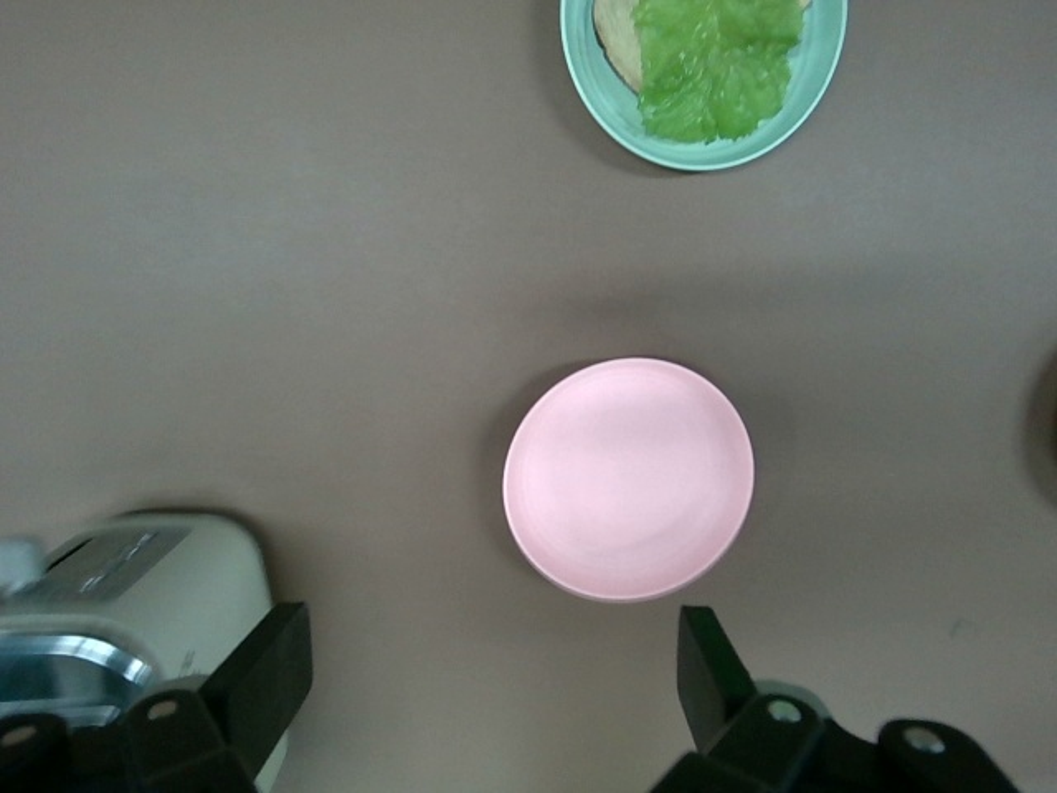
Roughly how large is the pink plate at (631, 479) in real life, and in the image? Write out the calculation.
True size ≈ 20.0 cm
Edges: (502, 479), (753, 479)
Size in the image = 753 - 502 = 251 px
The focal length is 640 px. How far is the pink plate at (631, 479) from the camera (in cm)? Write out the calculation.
Distance = focal length × true size / size in the image = 640 × 20.0 / 251 = 51.0 cm
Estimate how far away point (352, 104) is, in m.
0.450
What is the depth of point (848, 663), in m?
0.586
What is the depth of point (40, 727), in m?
0.099
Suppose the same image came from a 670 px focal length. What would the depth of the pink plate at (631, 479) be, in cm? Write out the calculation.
Distance = focal length × true size / size in the image = 670 × 20.0 / 251 = 53.4 cm
